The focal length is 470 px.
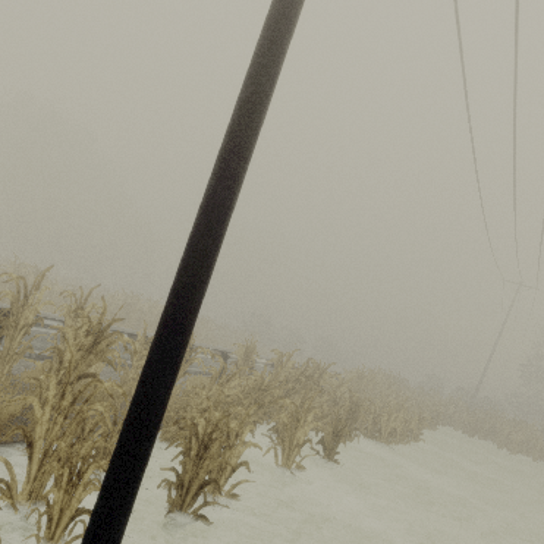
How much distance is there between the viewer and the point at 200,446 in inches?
217

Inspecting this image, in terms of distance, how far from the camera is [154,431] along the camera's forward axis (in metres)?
3.58

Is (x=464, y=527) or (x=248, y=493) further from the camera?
(x=464, y=527)

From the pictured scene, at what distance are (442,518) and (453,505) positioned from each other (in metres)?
1.81

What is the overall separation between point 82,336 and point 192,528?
2993 millimetres

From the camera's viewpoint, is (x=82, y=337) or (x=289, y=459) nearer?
(x=82, y=337)

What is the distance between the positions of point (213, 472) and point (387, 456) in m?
11.2

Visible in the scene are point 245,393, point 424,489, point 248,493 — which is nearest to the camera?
point 248,493

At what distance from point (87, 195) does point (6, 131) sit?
1380cm

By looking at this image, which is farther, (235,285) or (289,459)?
(235,285)

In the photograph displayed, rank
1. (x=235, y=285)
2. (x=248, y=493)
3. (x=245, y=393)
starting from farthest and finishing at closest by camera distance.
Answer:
(x=235, y=285), (x=245, y=393), (x=248, y=493)

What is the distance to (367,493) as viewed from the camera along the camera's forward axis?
1063 centimetres

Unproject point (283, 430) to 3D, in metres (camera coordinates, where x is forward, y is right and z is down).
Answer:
(10.08, 0.24, 3.48)

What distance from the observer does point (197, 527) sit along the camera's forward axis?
6.13 m

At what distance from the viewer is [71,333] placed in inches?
249

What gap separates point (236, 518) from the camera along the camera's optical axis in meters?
6.98

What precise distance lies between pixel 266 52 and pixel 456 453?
2240 centimetres

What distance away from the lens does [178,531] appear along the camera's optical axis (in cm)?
538
